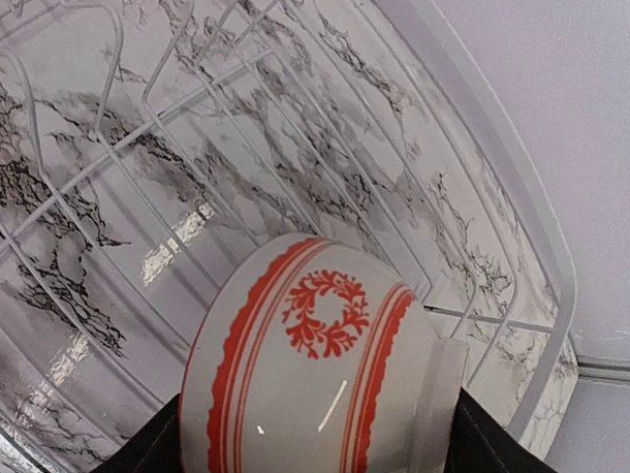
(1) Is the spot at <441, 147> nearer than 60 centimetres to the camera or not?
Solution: Yep.
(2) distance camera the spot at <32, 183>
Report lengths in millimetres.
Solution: ~138 millimetres.
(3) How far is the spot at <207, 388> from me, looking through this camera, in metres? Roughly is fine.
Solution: ~0.08 metres.
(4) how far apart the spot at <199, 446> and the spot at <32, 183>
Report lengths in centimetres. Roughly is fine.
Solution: ~15 centimetres.
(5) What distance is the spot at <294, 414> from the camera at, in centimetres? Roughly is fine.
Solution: ~7 centimetres.
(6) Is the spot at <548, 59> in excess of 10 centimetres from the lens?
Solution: Yep.
